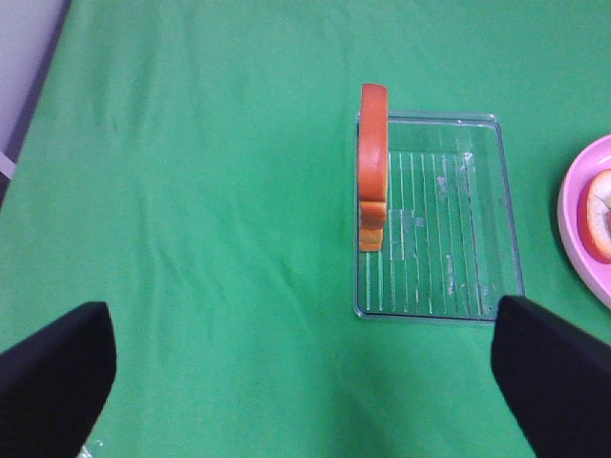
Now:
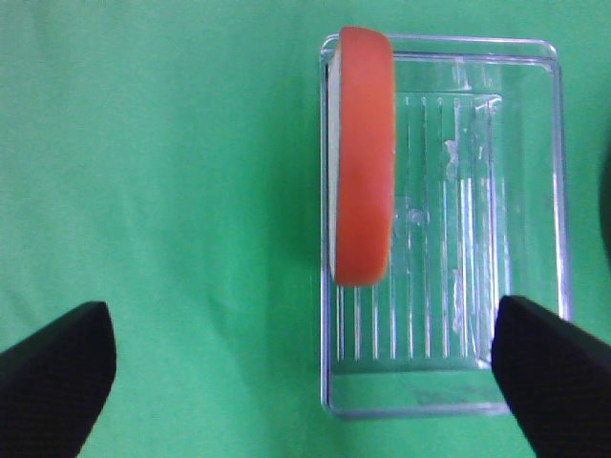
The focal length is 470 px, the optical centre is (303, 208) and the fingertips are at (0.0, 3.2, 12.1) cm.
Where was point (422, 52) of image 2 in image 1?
[417, 118]
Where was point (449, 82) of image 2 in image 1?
[437, 142]
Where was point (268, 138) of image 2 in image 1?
[323, 175]
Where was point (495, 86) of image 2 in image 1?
[466, 145]
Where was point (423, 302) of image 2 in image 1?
[427, 275]
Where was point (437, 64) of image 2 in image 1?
[427, 126]
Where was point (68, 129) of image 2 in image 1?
[205, 163]
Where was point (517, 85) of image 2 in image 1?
[478, 142]
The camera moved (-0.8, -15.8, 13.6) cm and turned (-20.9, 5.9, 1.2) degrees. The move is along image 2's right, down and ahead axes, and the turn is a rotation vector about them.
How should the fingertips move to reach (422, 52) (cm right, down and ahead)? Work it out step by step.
Match in image 1: (417, 118)
Lens distortion: small
With the camera's turn undone = (417, 118) rotated by (20.9, -5.9, -1.2) degrees = (376, -81)
Disparity in y = -81 - 52 = -133 px
Pixels from centre = -81 - 208 = -289 px
Depth = (focal length * move down - pixels from centre * move ahead) / disparity = (470 * (-15.8) - (-289) * 13.6) / (-133) = (-7426 - (-3930.4)) / (-133) = -3495.6 / (-133) = 26.3 cm
Right of the camera = (x - centre x) * depth / focal length = (422 - 303) * 26.3 / 470 = 6.7 cm
Down from the camera = (y - centre y) * depth / focal length = (52 - 208) * 26.3 / 470 = -8.7 cm
Offset = (right, down, depth) - fingertips = (6.7, -8.7, 26.3) - (0.0, 3.2, 12.1) = (6.7, -11.9, 14.2) cm
Between the fingers? no
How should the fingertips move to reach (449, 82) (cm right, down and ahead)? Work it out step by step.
Match in image 1: (437, 142)
Lens distortion: small
With the camera's turn undone = (437, 142) rotated by (20.9, -5.9, -1.2) degrees = (396, -50)
Disparity in y = -50 - 82 = -132 px
Pixels from centre = -50 - 208 = -258 px
Depth = (focal length * move down - pixels from centre * move ahead) / disparity = (470 * (-15.8) - (-258) * 13.6) / (-132) = (-7426 - (-3508.8)) / (-132) = -3917.2 / (-132) = 29.7 cm
Right of the camera = (x - centre x) * depth / focal length = (449 - 303) * 29.7 / 470 = 9.2 cm
Down from the camera = (y - centre y) * depth / focal length = (82 - 208) * 29.7 / 470 = -8.0 cm
Offset = (right, down, depth) - fingertips = (9.2, -8.0, 29.7) - (0.0, 3.2, 12.1) = (9.2, -11.2, 17.6) cm
Between the fingers? no
